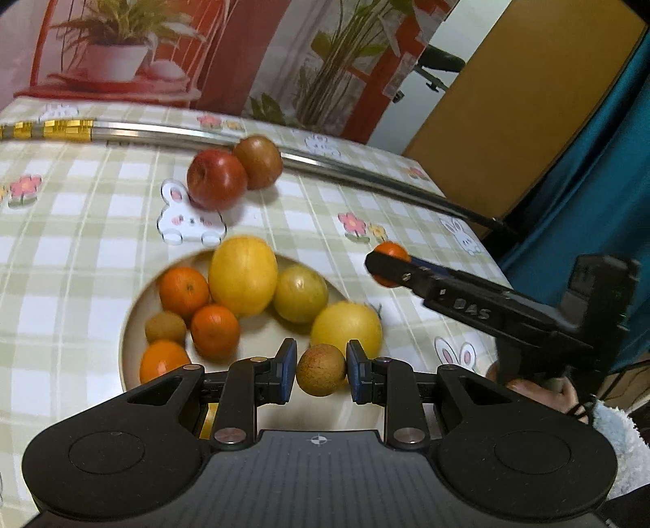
<question>At a constant speed, which of the orange fruit at (x=163, y=356) or the red-brown oval fruit at (x=258, y=154) would the camera reach sooner if heading straight for it?</question>
<answer>the orange fruit</answer>
<question>In which direction, left or right, would the orange fruit at (x=163, y=356) travel across the frame if it were brought toward the middle?</question>
<answer>right</answer>
<question>To swap the places of the small tan-brown round fruit at (x=321, y=365) and the orange fruit at (x=163, y=356), which way in the image must the orange fruit at (x=163, y=356) move, right or left?</question>
<answer>right</answer>
<question>A robot reported the small tan-brown round fruit at (x=321, y=365) as the less distant object compared with the red-brown oval fruit at (x=258, y=154). Was that report accurate?</question>
<answer>yes</answer>
